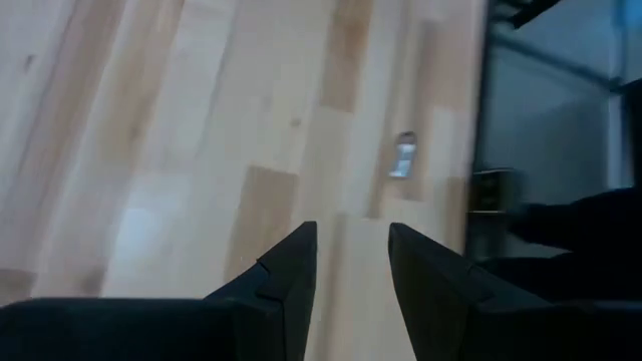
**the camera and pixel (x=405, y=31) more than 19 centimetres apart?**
Yes

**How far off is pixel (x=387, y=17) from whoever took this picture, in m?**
0.355

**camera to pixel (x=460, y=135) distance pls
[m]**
0.362

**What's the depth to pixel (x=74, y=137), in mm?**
256

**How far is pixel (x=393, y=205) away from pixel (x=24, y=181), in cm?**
30.9

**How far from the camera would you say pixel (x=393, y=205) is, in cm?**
32.7

